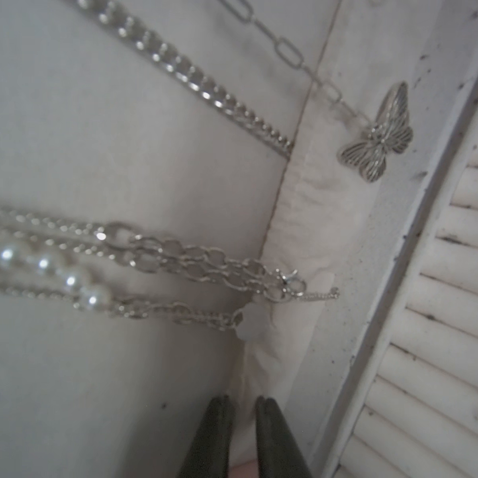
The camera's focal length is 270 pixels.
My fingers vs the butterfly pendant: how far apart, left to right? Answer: Right by 2.2 inches.
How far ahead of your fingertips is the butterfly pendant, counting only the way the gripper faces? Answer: 1.5 inches.
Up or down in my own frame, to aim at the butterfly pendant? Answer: Up.
